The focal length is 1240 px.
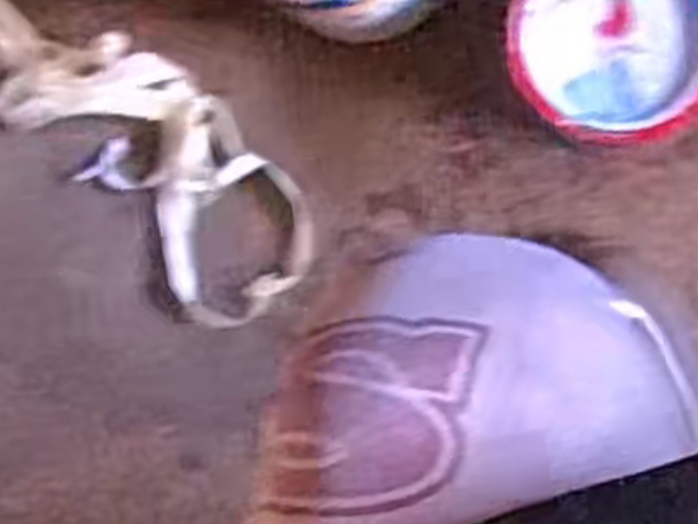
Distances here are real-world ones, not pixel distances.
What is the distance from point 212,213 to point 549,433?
1.603 feet

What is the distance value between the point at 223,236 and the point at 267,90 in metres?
0.10

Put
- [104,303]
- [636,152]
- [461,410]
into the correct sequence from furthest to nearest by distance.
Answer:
[104,303] → [636,152] → [461,410]

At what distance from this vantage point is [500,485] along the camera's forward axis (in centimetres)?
26.2

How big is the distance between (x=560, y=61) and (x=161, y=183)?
25.6cm

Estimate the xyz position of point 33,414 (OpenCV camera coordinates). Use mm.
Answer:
(-184, 90, 768)

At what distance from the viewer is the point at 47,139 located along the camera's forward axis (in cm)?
75.1

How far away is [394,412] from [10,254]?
20.83 inches

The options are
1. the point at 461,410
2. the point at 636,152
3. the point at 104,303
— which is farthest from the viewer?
the point at 104,303

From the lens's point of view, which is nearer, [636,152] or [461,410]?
[461,410]

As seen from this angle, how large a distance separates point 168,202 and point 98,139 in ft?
0.19

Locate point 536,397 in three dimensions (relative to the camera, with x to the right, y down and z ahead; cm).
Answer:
(4.1, 3.0, 26.8)

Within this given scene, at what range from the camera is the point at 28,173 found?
0.75m

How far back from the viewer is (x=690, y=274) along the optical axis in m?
0.67

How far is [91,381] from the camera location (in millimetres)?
756

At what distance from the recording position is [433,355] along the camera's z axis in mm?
278

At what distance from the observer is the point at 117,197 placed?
0.74 meters

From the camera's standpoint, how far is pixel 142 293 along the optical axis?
2.438 ft

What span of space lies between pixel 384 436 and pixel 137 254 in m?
0.49

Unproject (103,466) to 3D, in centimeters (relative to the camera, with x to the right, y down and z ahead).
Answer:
(-14.2, 11.9, 75.4)

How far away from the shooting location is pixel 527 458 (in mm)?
263

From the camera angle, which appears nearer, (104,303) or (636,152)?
(636,152)

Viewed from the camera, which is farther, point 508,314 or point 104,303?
point 104,303
